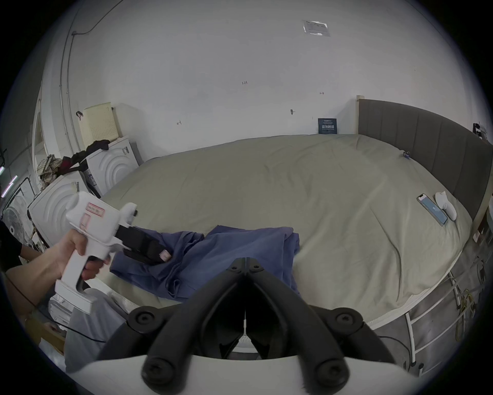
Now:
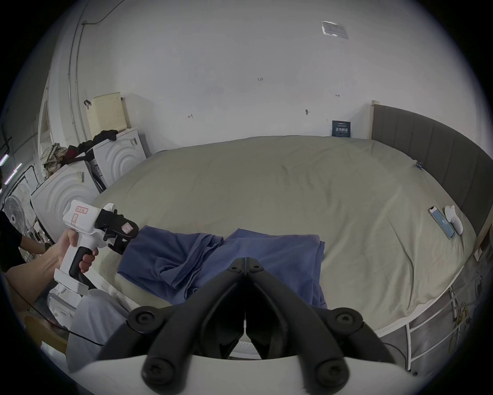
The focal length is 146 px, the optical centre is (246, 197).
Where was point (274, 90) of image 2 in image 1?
[259, 92]
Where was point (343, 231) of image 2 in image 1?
[322, 223]
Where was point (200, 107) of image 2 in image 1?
[188, 114]
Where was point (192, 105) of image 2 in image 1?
[180, 111]
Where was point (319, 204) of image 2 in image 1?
[298, 199]
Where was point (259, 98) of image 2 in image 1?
[244, 101]
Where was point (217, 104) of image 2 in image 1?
[204, 110]
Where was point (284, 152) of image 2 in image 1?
[268, 152]
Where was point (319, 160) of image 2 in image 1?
[302, 157]
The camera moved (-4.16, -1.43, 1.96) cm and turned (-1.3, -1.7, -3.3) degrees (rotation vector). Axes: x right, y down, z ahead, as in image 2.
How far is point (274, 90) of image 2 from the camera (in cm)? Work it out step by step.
In image 1: (259, 92)
Lens distortion: too large to triangulate
Depth ≈ 91.1 cm
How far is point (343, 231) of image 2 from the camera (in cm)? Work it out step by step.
In image 1: (322, 223)
Lens distortion: too large to triangulate
Depth ≈ 27.2 cm
